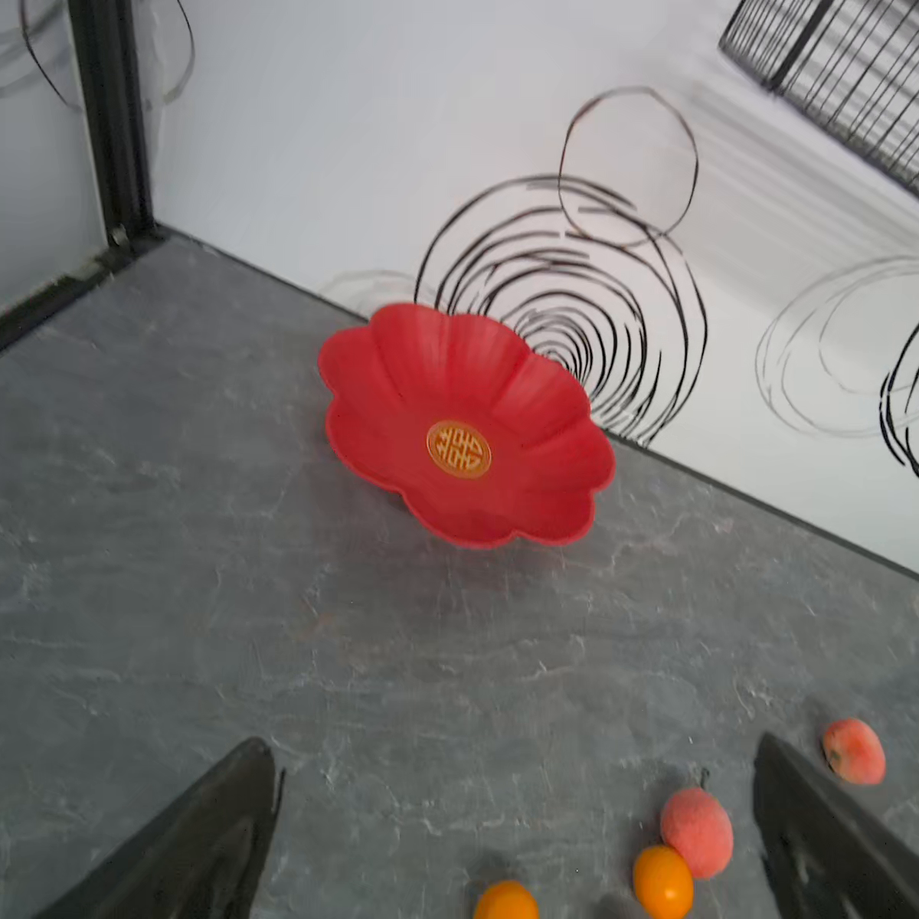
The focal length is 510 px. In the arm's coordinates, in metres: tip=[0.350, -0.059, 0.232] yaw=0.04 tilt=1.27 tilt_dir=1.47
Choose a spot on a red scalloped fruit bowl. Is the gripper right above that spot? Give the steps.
Red scalloped fruit bowl: pixel (456, 419)
Spot straight below the gripper: (322, 903)
Offset right in the picture ≈ 0.037 m
Offset up in the picture ≈ 0.333 m
Picture right, in the arm's axes = (cos(yaw), sin(yaw)) = (cos(0.04), sin(0.04)) = (0.999, 0.040)
Picture up, in the arm's axes = (-sin(yaw), cos(yaw)) = (-0.040, 0.999)
Move = offset right * picture right + offset up * picture up = 0.037 * (0.999, 0.040) + 0.333 * (-0.040, 0.999) = (0.024, 0.334) m
Target = tip + move = (0.350, -0.059) + (0.024, 0.334) = (0.374, 0.275) m
Length of the move = sqrt(0.024^2 + 0.334^2) = 0.335 m
Lined up (within 0.02 m)? 0.335 >= 0.02, so no
